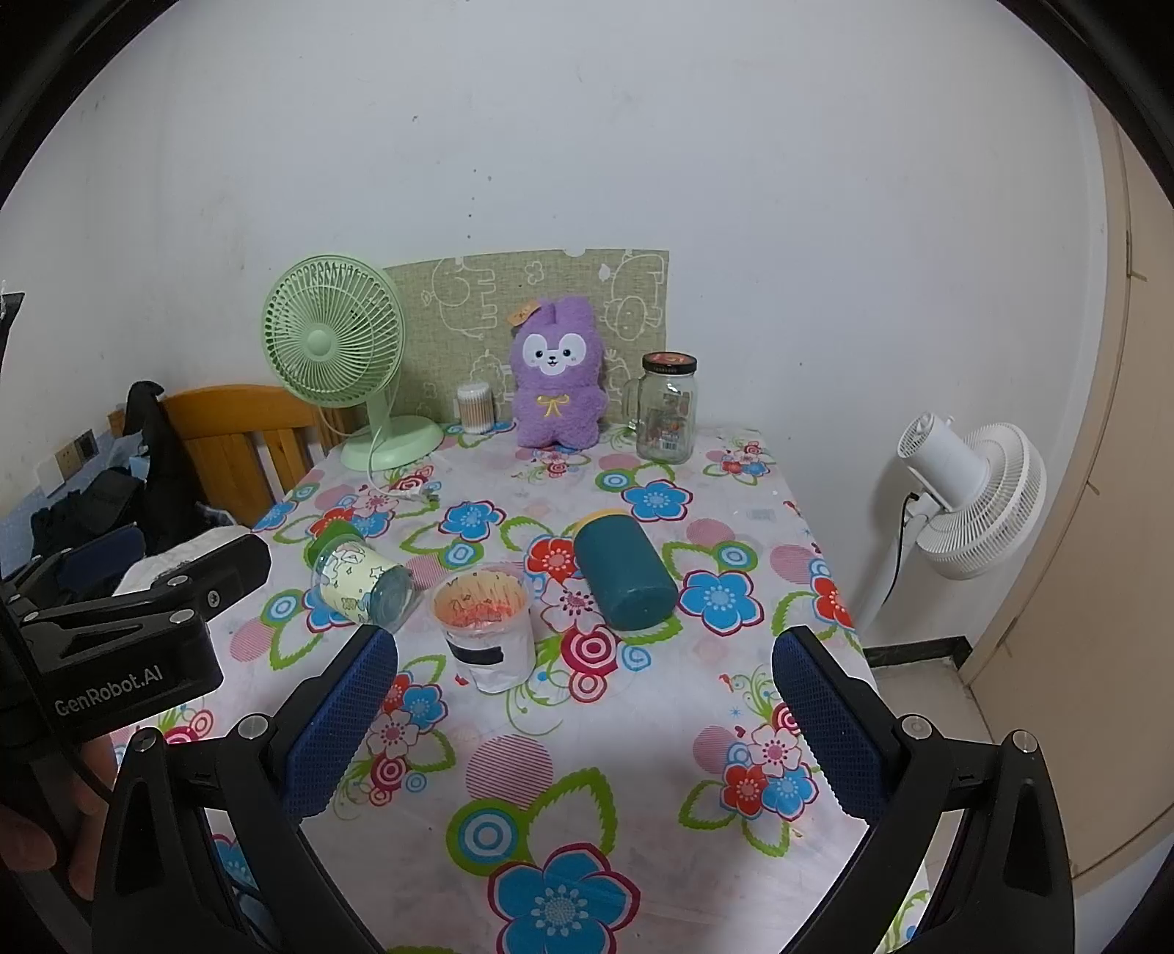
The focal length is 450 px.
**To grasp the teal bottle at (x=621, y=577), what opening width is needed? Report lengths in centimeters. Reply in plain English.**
A grasp on the teal bottle at (x=621, y=577) requires a jaw opening of about 6.5 centimeters.

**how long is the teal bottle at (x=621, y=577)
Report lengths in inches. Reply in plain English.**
The actual length of the teal bottle at (x=621, y=577) is close to 4.2 inches.

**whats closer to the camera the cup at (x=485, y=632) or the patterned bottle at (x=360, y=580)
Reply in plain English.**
Comparing the cup at (x=485, y=632) with the patterned bottle at (x=360, y=580), the nearer to the camera is the cup.

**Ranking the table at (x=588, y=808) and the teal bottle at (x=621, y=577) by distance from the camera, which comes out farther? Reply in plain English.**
Of the table at (x=588, y=808) and the teal bottle at (x=621, y=577), the one sitting further away is the teal bottle.

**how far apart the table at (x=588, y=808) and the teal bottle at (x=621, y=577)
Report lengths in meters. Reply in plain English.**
Taking depth into account, the table at (x=588, y=808) and the teal bottle at (x=621, y=577) are 0.179 meters apart.

